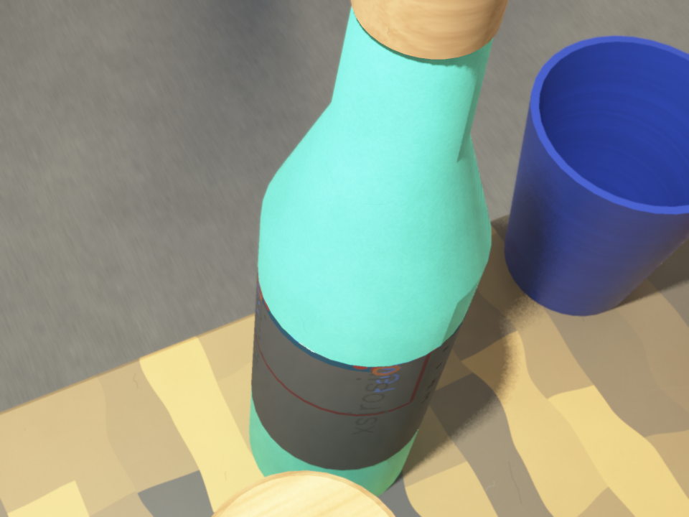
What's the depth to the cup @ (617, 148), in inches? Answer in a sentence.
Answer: It's about 16 inches away.
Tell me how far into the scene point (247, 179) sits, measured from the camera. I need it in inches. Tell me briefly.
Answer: Roughly 49 inches from the viewpoint.
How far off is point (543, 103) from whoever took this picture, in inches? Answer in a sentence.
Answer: I'd estimate 15 inches.
